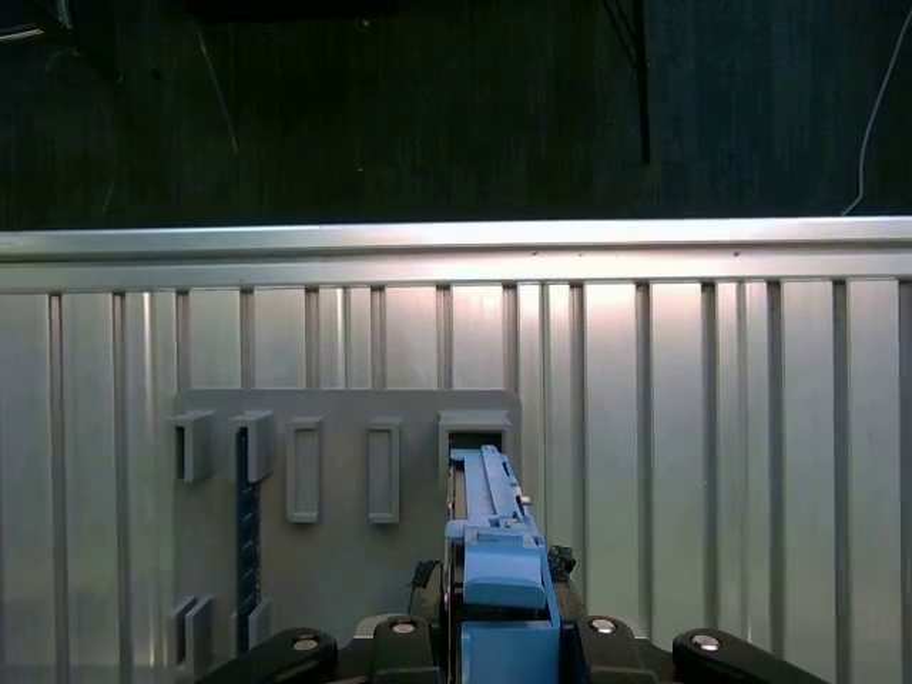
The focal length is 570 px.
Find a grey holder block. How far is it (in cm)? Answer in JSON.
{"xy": [385, 448], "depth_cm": 32.3}
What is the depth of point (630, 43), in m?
1.10
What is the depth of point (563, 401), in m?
0.34
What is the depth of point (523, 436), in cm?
33.8
